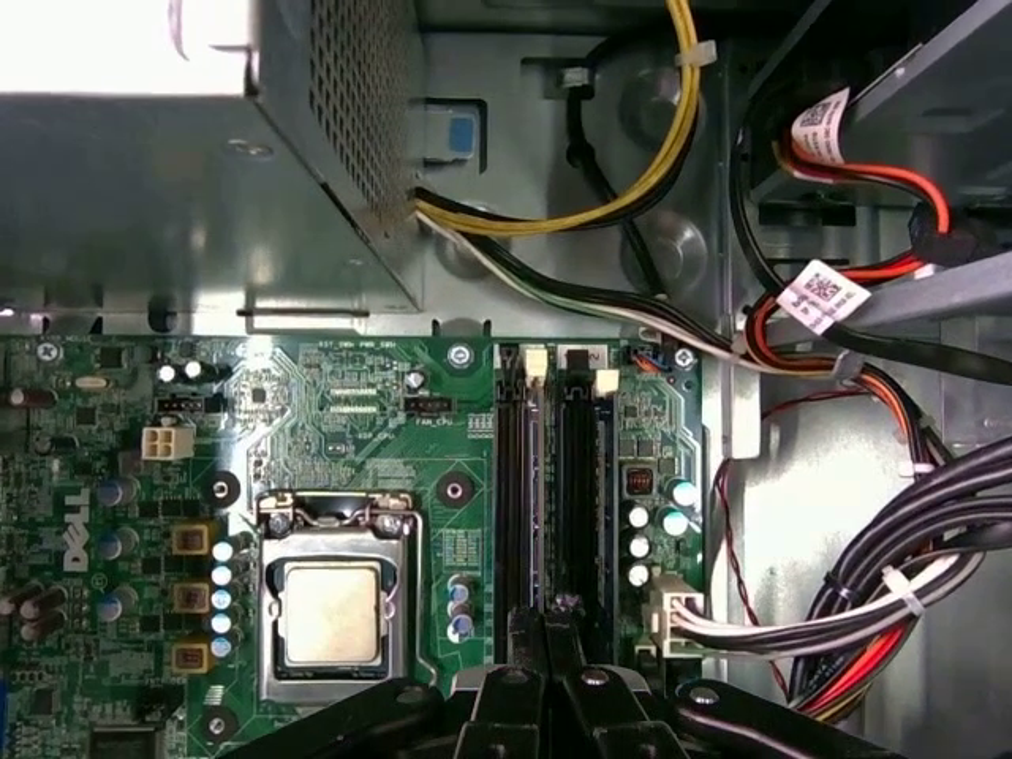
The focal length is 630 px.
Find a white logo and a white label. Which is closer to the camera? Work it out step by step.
White logo: pixel (75, 536), depth ~ 20.0 cm
White label: pixel (819, 299), depth ~ 13.3 cm
Comparison: 13.3 < 20.0
Closer: white label
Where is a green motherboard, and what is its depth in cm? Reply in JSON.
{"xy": [255, 528], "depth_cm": 19.9}
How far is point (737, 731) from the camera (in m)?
0.089
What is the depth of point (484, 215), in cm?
18.5
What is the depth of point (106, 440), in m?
0.201
